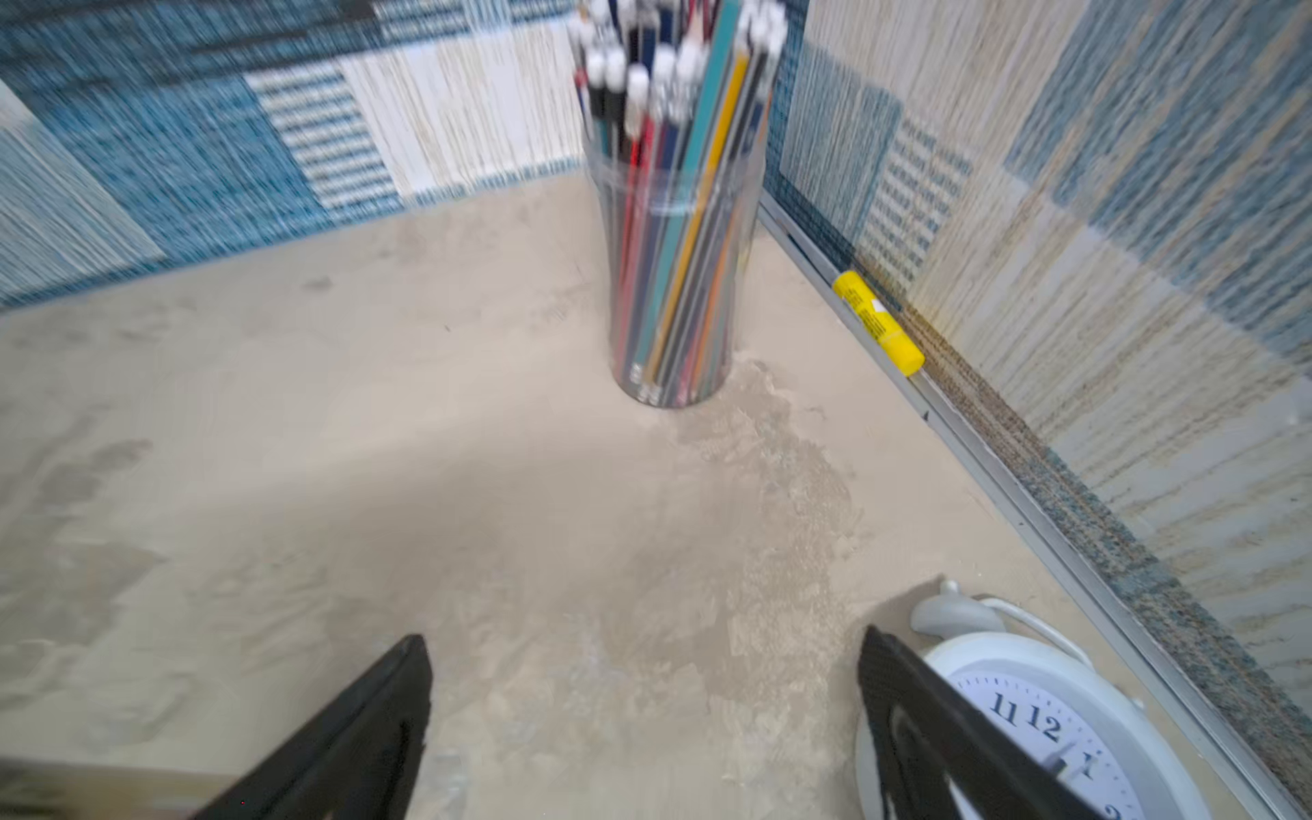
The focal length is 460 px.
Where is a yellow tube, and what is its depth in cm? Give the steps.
Location: (877, 323)
Edges: (840, 275), (918, 370)
Size in the image = √((918 - 840)² + (370 - 275)²) = 123 px
True size ≈ 10.0 cm
Distance from the camera = focal length · true size / size in the image = 460 · 10.0 / 123 = 37.4 cm
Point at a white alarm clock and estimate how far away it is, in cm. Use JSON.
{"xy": [1030, 723], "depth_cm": 18.2}
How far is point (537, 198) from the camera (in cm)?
43.6
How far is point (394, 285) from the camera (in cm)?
37.8
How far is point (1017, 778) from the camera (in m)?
0.061
